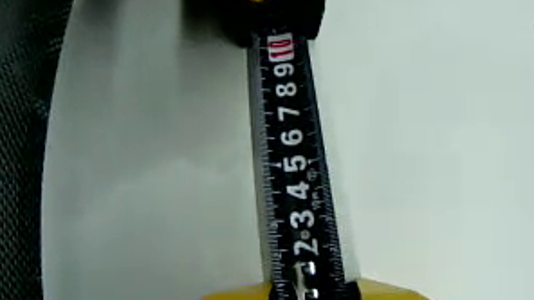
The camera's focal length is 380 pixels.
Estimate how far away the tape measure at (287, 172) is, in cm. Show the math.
True size ~ 2.5 cm
Opposite edges: (257, 176), (327, 167)
Size in pixels = sqrt((327 - 257)**2 + (176 - 167)**2) = 71 px
Distance = focal length * true size / size in pixels = 380 * 2.5 / 71 = 13.4 cm
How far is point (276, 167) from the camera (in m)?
0.14
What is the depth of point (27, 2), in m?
0.18
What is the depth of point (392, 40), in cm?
16.5
